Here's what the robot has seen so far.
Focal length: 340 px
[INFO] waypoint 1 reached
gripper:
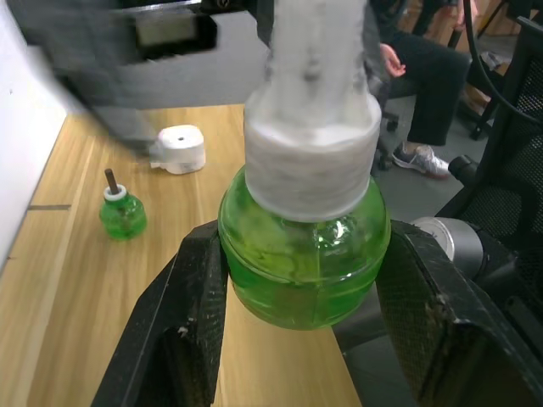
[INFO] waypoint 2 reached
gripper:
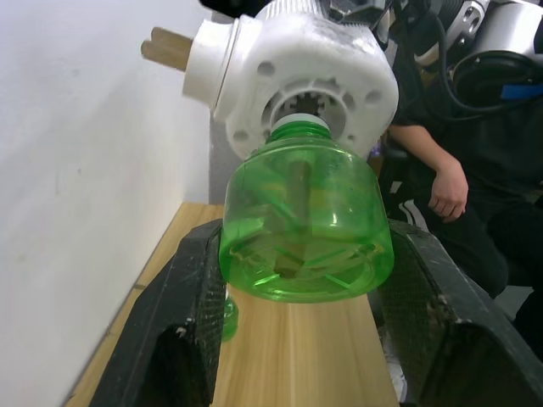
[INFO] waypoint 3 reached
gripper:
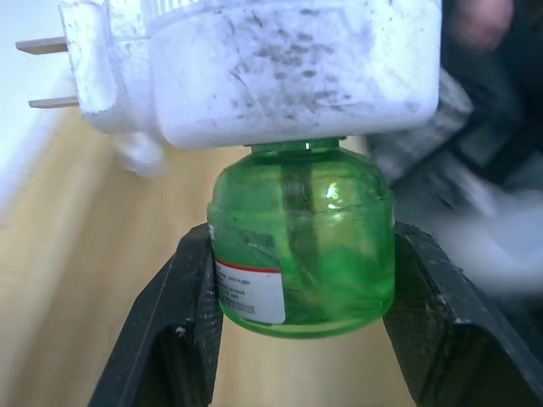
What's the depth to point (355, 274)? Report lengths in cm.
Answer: Along the camera's viewing axis, point (355, 274) is 6.5 cm out.
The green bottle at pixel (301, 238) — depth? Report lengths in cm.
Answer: In this image, the depth of the green bottle at pixel (301, 238) is roughly 6.2 cm.
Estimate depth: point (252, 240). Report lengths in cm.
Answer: Judging by eye, point (252, 240) is 6.4 cm from the camera.
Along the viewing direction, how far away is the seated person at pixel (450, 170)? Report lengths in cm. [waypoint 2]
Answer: The scene depth at the seated person at pixel (450, 170) is 87.6 cm.
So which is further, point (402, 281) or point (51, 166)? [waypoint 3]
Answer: Of point (402, 281) and point (51, 166), the one farther from the camera is point (51, 166).
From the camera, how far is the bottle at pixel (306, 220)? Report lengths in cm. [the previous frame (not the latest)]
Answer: The range from the camera to the bottle at pixel (306, 220) is 7.2 cm.
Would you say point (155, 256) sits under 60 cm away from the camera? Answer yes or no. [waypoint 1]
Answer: Yes
